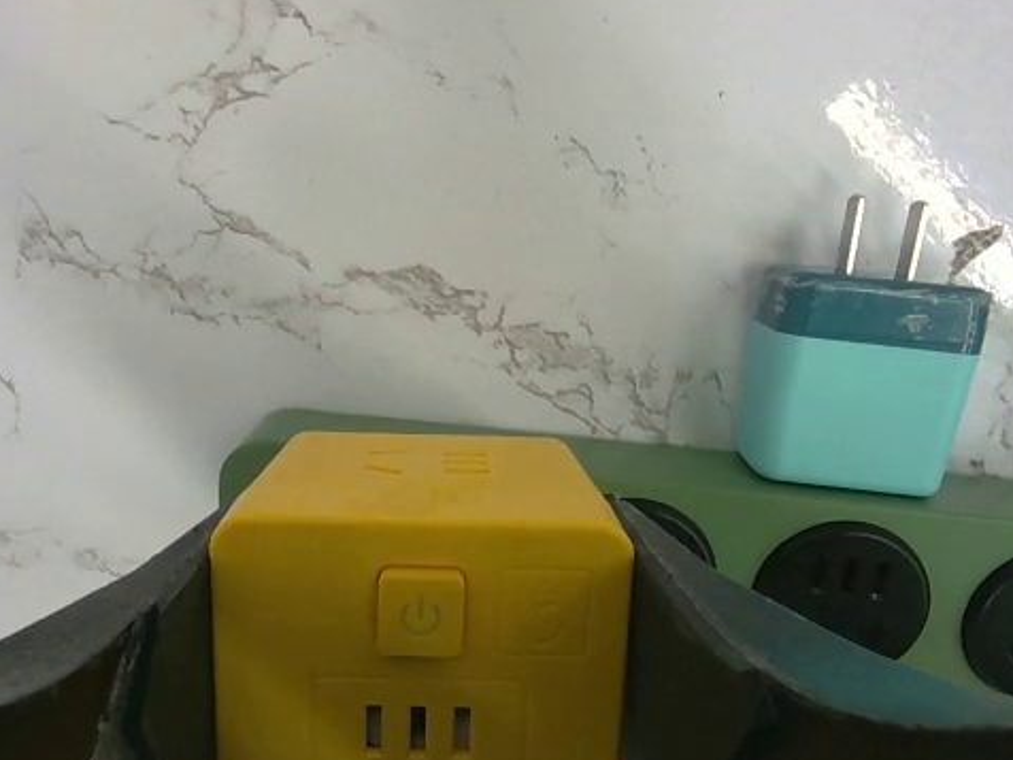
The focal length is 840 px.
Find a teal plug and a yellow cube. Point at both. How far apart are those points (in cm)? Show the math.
Teal plug: at (860, 362), depth ≈ 16.8 cm
Yellow cube: at (420, 592), depth ≈ 11.1 cm
Offset in the image plane ≈ 9.5 cm
Depth offset = 16.8 − 11.1 = 5.7 cm
Total distance = √(offset in the image plane² + depth offset²) = √(9.5² + 5.7²) = 11.1 cm
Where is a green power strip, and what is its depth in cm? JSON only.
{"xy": [973, 533], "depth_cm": 17.3}
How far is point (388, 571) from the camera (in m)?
0.111
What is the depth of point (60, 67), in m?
0.198
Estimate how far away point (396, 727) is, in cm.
11.6
